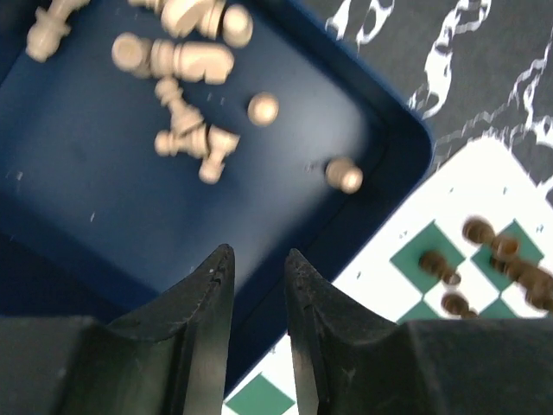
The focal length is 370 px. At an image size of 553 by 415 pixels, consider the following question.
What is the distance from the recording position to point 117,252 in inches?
8.44

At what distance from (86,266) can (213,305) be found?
0.516 ft

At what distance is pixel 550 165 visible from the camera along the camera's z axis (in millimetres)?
228

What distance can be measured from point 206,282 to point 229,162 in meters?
0.114

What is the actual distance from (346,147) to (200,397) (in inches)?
6.43

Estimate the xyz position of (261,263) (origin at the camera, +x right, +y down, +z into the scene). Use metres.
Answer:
(-0.009, 0.033, 0.224)

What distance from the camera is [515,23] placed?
0.205 metres

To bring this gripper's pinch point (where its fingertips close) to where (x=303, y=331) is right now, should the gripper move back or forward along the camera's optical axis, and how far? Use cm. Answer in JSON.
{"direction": "back", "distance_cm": 6.7}

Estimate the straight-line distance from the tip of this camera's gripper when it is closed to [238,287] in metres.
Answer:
0.085

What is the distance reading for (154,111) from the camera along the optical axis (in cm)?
19.6

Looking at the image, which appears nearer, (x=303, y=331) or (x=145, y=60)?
(x=303, y=331)

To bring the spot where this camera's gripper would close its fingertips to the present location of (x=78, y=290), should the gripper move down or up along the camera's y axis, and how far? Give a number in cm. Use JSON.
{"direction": "down", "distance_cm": 2.9}

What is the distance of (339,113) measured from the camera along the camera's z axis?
0.205 meters

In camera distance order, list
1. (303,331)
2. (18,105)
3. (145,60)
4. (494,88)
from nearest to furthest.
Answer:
1. (303,331)
2. (145,60)
3. (18,105)
4. (494,88)

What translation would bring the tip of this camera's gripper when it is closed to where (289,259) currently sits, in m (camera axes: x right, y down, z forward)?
(0.012, -0.001, -0.019)

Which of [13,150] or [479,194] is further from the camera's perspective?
[479,194]

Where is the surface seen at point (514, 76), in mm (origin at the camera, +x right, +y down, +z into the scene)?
(133, -73, 212)

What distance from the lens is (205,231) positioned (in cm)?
21.6

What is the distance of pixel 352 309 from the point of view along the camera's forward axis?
0.085 m

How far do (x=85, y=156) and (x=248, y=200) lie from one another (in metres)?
0.092

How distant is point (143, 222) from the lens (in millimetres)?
211

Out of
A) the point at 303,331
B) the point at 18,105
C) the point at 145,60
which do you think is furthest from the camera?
the point at 18,105

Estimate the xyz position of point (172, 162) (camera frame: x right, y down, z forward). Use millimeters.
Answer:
(-57, -24, 204)

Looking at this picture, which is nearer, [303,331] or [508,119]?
[303,331]

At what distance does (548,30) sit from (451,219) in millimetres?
114

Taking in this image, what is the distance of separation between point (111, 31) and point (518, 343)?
0.686 ft

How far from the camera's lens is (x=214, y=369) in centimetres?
9.5
